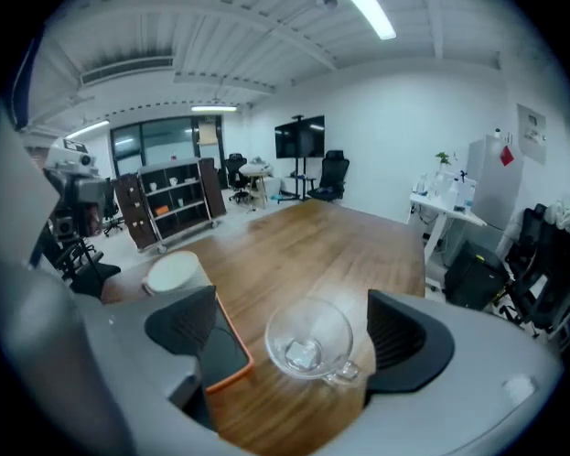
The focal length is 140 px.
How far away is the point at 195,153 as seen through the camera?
346.3 cm

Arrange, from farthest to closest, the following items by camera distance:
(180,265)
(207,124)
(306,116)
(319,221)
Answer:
(207,124) → (306,116) → (319,221) → (180,265)

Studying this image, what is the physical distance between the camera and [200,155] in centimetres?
357.1

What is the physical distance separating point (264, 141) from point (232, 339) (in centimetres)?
423.2

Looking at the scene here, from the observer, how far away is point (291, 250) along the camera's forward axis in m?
0.390

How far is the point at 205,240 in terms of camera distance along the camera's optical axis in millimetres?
460

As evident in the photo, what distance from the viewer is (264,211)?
8.900 feet

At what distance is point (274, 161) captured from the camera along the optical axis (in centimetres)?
346.0

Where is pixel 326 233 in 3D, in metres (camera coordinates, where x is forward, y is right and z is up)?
(0.463, 0.141, -0.021)

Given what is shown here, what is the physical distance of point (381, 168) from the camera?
5.772ft

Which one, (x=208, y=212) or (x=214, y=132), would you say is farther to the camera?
(x=214, y=132)

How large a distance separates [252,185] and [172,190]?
1.921 meters

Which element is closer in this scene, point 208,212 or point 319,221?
point 319,221

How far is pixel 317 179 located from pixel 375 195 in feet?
3.887

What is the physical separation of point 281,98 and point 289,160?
5.272 ft

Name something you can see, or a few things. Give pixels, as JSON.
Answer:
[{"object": "glass cup", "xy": [310, 339]}]

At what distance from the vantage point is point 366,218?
56.5 cm

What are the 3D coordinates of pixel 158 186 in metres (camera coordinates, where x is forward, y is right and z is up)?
(1.384, -1.646, 0.531)
